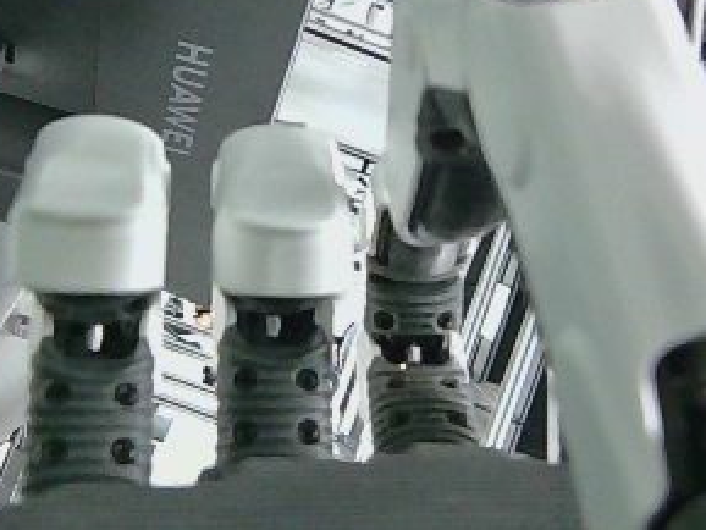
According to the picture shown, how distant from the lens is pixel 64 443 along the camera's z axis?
6.97 inches

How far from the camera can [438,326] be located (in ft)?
0.646

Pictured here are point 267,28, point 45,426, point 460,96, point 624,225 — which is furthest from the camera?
point 267,28

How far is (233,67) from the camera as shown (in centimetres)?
57.3

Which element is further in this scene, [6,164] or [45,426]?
[6,164]

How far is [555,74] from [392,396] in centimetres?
10.1

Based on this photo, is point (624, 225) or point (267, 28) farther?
point (267, 28)

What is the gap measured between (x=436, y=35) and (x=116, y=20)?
0.470 m

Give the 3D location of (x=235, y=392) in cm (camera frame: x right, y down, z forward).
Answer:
(-2.0, 2.1, 19.3)

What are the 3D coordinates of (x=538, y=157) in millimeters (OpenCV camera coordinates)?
(17, -10, 105)

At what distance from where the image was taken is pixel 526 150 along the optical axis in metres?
0.107

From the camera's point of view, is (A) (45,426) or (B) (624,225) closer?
(B) (624,225)

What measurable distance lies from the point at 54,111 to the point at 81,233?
16.79 inches

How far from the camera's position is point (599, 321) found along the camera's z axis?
0.097 meters

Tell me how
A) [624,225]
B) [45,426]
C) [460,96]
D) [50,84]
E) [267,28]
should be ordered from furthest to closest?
[50,84] > [267,28] > [45,426] > [460,96] > [624,225]

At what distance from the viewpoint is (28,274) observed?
0.177 m

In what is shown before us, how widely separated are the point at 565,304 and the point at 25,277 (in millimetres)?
105

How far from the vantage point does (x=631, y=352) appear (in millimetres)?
95

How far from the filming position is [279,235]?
189mm

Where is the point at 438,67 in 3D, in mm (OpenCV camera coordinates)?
(9, -22, 124)

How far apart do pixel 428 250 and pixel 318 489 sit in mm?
75

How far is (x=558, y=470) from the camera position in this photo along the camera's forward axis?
0.412 feet
